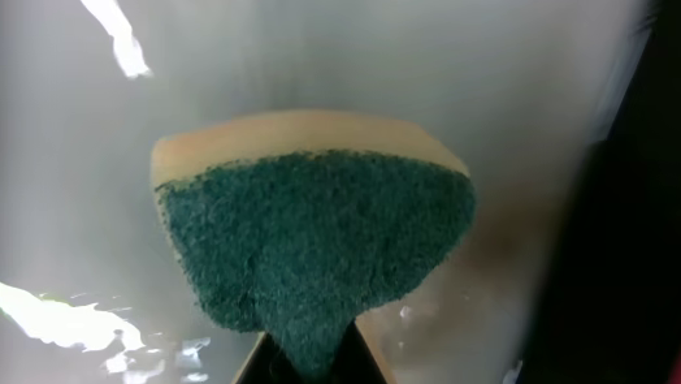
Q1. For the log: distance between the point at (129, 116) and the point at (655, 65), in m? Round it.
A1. 0.13m

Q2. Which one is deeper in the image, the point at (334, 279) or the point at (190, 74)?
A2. The point at (190, 74)

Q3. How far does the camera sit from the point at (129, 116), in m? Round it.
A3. 0.10m

